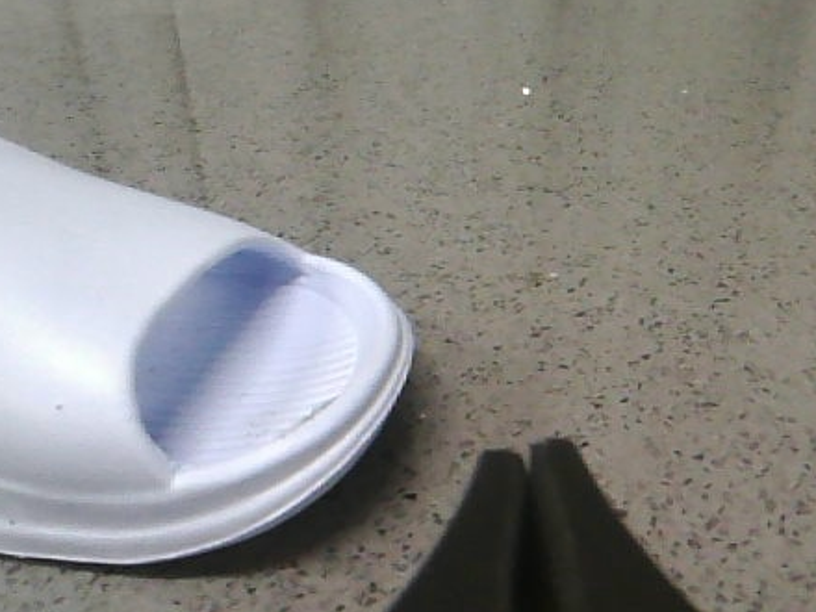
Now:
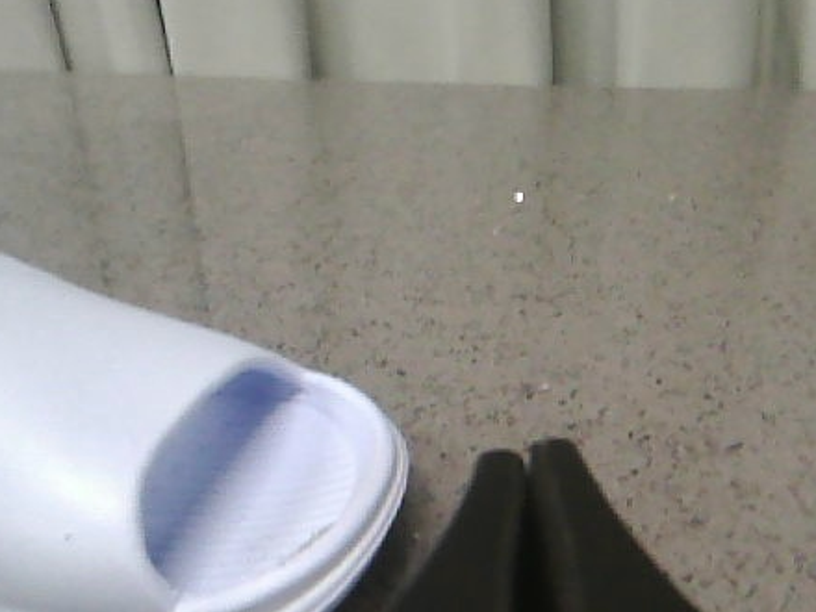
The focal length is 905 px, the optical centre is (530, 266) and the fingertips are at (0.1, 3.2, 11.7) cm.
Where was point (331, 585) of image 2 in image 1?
[333, 458]
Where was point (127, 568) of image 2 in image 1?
[121, 439]
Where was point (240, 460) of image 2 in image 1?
[239, 340]
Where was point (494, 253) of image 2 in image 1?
[500, 146]
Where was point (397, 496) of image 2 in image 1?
[402, 375]
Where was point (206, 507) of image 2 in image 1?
[205, 383]
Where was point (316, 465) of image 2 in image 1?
[318, 345]
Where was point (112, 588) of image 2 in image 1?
[107, 459]
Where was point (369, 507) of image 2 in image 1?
[373, 384]
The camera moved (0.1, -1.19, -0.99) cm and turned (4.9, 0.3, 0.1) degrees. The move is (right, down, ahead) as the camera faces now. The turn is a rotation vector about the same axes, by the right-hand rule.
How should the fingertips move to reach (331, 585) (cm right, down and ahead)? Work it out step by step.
Match in image 1: (333, 458)
Lens distortion: small
Without the rotation = (333, 458) rotated by (-4.9, -0.3, -0.1) degrees = (324, 541)
Parallax in y = 541 - 585 = -44 px
Pixels from centre = 541 - 266 = 275 px
Depth = (focal length * move down - pixels from centre * move ahead) / parallax = (905 * (-1.19) - 275 * (-0.99)) / (-44) = (-1076.95 - (-272.25)) / (-44) = -804.7 / (-44) = 18.3 cm
Right of the camera = (x - centre x) * depth / focal length = (331 - 530) * 18.3 / 905 = -4.0 cm
Down from the camera = (y - centre y) * depth / focal length = (585 - 266) * 18.3 / 905 = 6.5 cm
From the fingertips = (right, down, depth) - fingertips = (-4.0, 6.5, 18.3) - (0.1, 3.2, 11.7) = (-4.1, 3.3, 6.6) cm
Is that point where the fingertips would close? no
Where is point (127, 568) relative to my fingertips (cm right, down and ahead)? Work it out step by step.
Match in image 1: (121, 439)
Lens distortion: small
Without the rotation = (121, 439) rotated by (-4.9, -0.3, -0.1) degrees = (107, 522)
Parallax in y = 522 - 568 = -46 px
Pixels from centre = 522 - 266 = 256 px
Depth = (focal length * move down - pixels from centre * move ahead) / parallax = (905 * (-1.19) - 256 * (-0.99)) / (-46) = (-1076.95 - (-253.44)) / (-46) = -823.51 / (-46) = 17.9 cm
Right of the camera ≈ -7.9 cm
Down from the camera ≈ 5.9 cm
From the fingertips = (right, down, depth) - fingertips = (-7.9, 5.9, 17.9) - (0.1, 3.2, 11.7) = (-8.0, 2.7, 6.2) cm
Is that point where the fingertips would close? no
